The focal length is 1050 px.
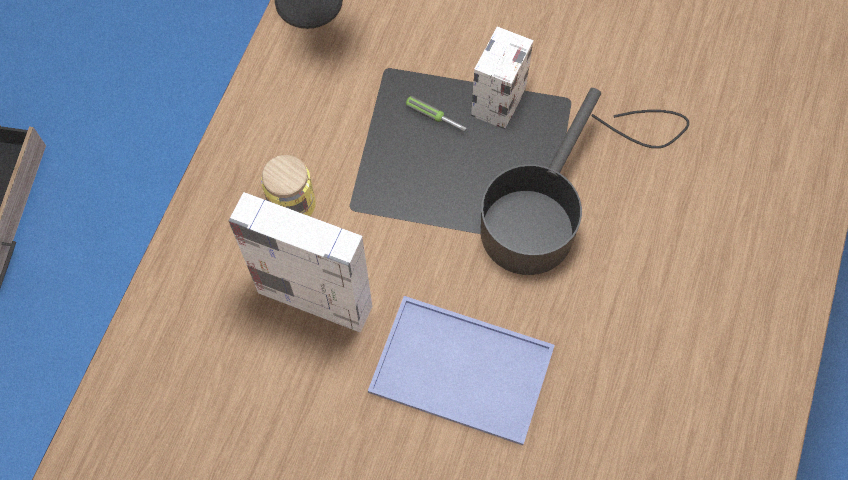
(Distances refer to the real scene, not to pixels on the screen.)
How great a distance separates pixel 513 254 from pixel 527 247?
96 mm

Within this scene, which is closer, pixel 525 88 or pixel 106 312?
pixel 525 88

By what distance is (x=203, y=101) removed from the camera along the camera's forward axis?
3009mm

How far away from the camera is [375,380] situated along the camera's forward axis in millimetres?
1744

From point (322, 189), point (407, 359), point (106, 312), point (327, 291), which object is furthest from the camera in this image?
point (106, 312)

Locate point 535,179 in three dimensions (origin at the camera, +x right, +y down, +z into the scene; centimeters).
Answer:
(19.6, -10.6, 185.2)

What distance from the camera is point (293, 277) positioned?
1.67 m

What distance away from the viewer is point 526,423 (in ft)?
5.62

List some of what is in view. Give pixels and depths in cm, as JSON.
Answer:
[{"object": "box", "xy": [501, 77], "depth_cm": 180.9}, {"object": "screwdriver", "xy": [430, 112], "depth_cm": 194.1}]

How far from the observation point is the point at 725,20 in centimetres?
204.6

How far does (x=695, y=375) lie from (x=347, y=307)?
0.59 meters

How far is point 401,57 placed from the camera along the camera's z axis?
6.612 feet

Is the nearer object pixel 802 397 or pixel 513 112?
pixel 802 397

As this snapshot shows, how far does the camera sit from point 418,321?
5.891 ft

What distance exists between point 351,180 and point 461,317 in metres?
0.33

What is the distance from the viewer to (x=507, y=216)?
187.3cm

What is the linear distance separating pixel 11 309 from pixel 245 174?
3.837 feet

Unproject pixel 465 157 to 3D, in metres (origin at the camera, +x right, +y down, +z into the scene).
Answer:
(0.076, -0.151, 1.926)
